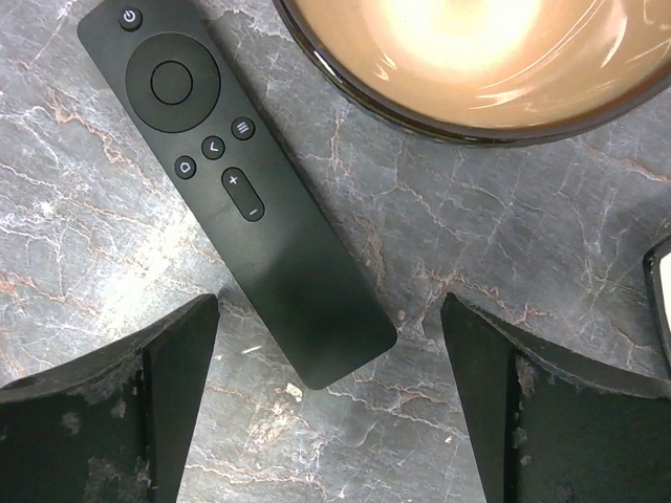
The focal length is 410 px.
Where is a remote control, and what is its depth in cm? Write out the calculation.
Pixel: (152, 49)
Edge pixels: (191, 210), (282, 151)
Apparent span = √((282 − 191)² + (210 − 151)²) = 108 px
Real span ≈ 3.7 cm
Depth = focal length × real span / apparent span = 410 × 3.7 / 108 = 14.0 cm
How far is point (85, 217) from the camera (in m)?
0.15
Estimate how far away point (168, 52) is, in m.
0.14
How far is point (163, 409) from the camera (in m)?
0.10
